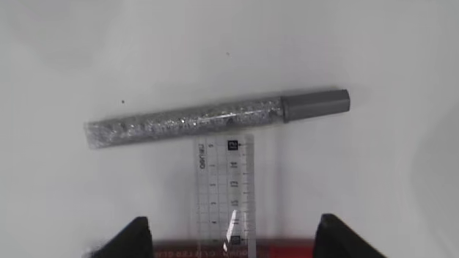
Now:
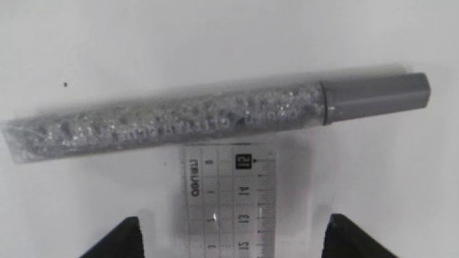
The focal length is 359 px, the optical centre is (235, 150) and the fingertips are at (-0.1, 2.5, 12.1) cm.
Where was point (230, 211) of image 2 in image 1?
[225, 178]
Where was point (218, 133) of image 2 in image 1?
[216, 128]
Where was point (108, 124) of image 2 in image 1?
[149, 122]
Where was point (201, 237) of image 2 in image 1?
[206, 196]
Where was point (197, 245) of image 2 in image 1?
[204, 202]
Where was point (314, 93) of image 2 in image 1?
[276, 102]
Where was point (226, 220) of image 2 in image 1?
[222, 185]
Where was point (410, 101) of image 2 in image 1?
[336, 106]
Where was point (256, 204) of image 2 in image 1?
[241, 174]
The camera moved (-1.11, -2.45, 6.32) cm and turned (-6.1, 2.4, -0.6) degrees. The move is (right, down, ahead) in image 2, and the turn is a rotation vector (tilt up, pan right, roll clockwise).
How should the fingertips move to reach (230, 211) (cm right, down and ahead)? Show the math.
In image 1: (225, 178)
Lens distortion: small
With the camera's turn undone = (225, 178) rotated by (6.1, -2.4, 0.6) degrees = (210, 140)
Disparity in y = 140 − 211 = -71 px
Pixels from centre = 140 − 150 = -10 px
Depth = (focal length × move down − pixels from centre × move ahead) ÷ disparity = (359 × (-2.45) − (-10) × 6.32) ÷ (-71) = (-879.55 − (-63.2)) ÷ (-71) = -816.35 ÷ (-71) = 11.5 cm
Right of the camera = (x − centre x) × depth ÷ focal length = (230 − 235) × 11.5 ÷ 359 = -0.2 cm
Down from the camera = (y − centre y) × depth ÷ focal length = (211 − 150) × 11.5 ÷ 359 = 2.0 cm
From the fingertips = (right, down, depth) − fingertips = (-0.2, 2.0, 11.5) − (-0.1, 2.5, 12.1) = (-0.1, -0.5, -0.6) cm
Between the fingers? yes
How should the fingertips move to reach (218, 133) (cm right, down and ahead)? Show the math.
In image 1: (216, 128)
Lens distortion: small
With the camera's turn undone = (216, 128) rotated by (6.1, -2.4, 0.6) degrees = (201, 89)
Disparity in y = 89 − 133 = -44 px
Pixels from centre = 89 − 150 = -61 px
Depth = (focal length × move down − pixels from centre × move ahead) ÷ disparity = (359 × (-2.45) − (-61) × 6.32) ÷ (-44) = (-879.55 − (-385.52)) ÷ (-44) = -494.03 ÷ (-44) = 11.2 cm
Right of the camera = (x − centre x) × depth ÷ focal length = (218 − 235) × 11.2 ÷ 359 = -0.5 cm
Down from the camera = (y − centre y) × depth ÷ focal length = (133 − 150) × 11.2 ÷ 359 = -0.5 cm
From the fingertips = (right, down, depth) − fingertips = (-0.5, -0.5, 11.2) − (-0.1, 2.5, 12.1) = (-0.4, -3.0, -0.9) cm
Between the fingers? no
